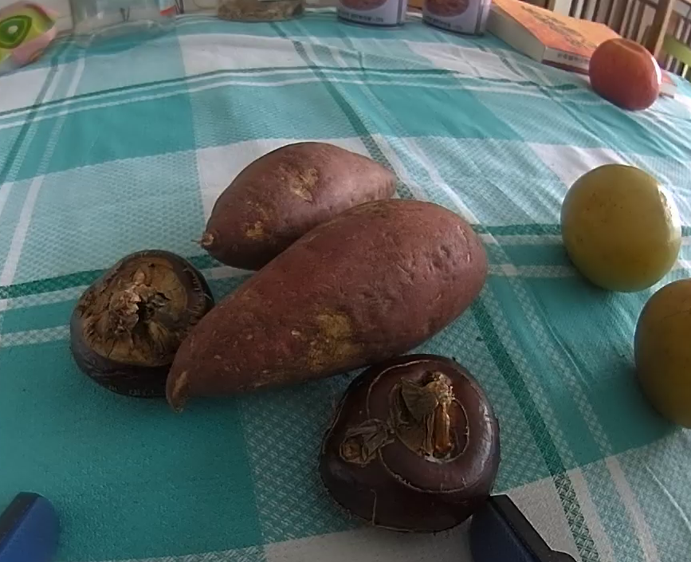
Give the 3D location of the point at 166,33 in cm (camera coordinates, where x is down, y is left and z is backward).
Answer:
(-21.0, 13.6, -35.1)

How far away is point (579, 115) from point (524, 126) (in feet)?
0.26

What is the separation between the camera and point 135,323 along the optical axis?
11.1 centimetres

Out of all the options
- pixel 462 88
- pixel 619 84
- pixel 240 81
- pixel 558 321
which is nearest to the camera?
pixel 558 321

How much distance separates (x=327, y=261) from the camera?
0.374ft

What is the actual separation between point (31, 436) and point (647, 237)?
206 millimetres

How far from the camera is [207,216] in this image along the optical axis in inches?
7.05

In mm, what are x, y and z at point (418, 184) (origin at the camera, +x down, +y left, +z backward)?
(-42, -32, -209)

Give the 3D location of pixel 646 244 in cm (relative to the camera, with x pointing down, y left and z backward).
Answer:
(-1.7, -10.9, -15.3)

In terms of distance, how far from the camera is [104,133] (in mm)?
224

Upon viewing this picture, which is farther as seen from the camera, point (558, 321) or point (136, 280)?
point (558, 321)

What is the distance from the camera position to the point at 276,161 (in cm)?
14.0

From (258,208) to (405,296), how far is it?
1.78 inches

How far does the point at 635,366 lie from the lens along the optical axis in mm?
151

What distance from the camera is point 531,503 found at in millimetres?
113

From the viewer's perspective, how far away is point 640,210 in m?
0.15

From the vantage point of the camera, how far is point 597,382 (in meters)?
0.14

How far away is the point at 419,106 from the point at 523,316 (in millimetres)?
160

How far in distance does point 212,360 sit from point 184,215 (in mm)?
91

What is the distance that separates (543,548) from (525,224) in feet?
0.48

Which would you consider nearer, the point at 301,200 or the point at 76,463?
the point at 76,463

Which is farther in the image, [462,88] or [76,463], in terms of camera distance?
[462,88]

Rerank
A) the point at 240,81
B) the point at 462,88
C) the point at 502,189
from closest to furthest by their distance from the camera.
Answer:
the point at 502,189 → the point at 240,81 → the point at 462,88
